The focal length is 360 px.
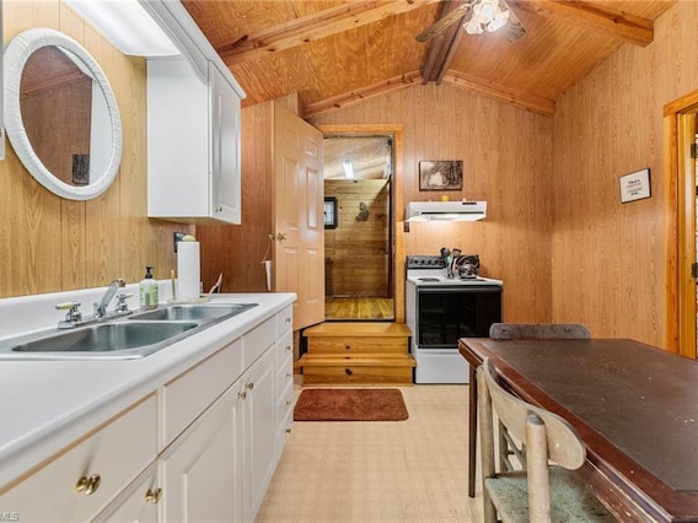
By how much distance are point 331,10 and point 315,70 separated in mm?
775

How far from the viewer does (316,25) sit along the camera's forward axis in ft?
8.27

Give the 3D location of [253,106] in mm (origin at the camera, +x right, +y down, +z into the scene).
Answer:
(-926, -1516, 3514)

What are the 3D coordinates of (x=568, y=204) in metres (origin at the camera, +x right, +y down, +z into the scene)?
(2.20, -0.57, 3.52)

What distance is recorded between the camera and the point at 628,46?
2667 millimetres

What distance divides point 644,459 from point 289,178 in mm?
2971

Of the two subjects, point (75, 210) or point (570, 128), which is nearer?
point (75, 210)

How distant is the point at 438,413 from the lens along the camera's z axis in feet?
8.63

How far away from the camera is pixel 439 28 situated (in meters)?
2.25

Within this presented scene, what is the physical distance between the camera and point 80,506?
1.88ft

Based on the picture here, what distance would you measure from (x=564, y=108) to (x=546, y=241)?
1361mm

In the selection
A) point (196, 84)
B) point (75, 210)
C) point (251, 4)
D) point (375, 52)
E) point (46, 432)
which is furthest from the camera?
point (375, 52)

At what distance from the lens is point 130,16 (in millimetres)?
1428

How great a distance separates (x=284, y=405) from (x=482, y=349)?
1.14 meters

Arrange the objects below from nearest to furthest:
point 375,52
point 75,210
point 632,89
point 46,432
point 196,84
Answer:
point 46,432 → point 75,210 → point 196,84 → point 632,89 → point 375,52

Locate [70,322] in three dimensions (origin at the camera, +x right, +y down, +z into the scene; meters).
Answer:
(-0.91, 0.20, 1.20)

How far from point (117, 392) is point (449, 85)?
4142mm

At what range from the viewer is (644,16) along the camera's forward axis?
2.41m

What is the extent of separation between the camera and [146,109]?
1844 millimetres

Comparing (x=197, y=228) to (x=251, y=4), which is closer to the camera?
(x=251, y=4)

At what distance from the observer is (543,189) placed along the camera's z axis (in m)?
3.84

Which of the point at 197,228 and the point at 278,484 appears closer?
the point at 278,484

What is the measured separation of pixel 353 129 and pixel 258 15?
1648 mm
